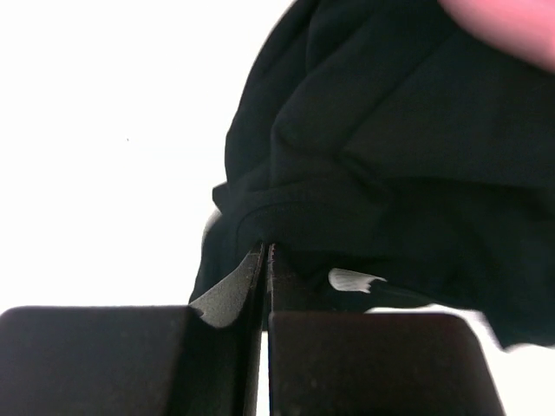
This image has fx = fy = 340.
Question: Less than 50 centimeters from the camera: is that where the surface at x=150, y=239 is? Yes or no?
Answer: Yes

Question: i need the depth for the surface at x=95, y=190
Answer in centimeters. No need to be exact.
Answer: Approx. 27 centimeters

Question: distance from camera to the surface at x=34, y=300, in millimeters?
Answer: Approx. 291 millimeters

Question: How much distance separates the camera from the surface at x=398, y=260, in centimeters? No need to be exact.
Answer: Approx. 19 centimeters

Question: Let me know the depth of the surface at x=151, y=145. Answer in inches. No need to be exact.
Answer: Approx. 10 inches

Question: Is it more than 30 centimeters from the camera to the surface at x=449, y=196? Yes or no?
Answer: No

